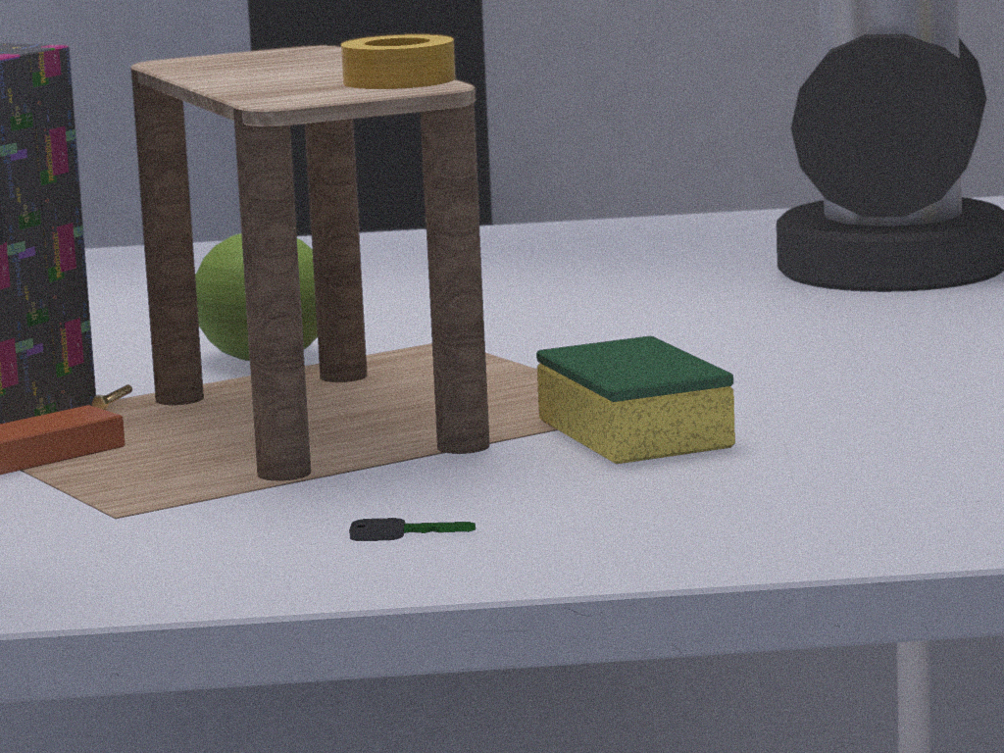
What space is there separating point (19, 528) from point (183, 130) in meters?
0.279

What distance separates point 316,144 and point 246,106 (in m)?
0.198

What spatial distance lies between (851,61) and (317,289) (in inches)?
14.51

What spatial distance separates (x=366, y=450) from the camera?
4.766 feet

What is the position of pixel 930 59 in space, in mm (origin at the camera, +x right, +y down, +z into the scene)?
(251, -185, 1734)

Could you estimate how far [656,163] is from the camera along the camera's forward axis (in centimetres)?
548.2

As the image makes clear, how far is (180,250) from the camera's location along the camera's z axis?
5.068ft

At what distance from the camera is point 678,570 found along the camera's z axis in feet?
4.072

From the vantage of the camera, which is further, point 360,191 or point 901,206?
point 360,191

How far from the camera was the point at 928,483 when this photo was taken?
135.3 centimetres

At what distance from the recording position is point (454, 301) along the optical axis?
1.421 meters

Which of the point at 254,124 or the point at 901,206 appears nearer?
the point at 254,124

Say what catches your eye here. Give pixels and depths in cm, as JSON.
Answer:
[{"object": "key", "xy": [399, 527], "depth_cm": 130.8}]

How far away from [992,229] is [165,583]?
2.300 ft

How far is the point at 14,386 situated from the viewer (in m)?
1.511

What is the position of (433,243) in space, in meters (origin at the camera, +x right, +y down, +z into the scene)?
(-0.033, -0.064, 1.418)

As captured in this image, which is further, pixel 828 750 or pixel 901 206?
pixel 828 750

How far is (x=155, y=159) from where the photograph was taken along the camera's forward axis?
1531mm
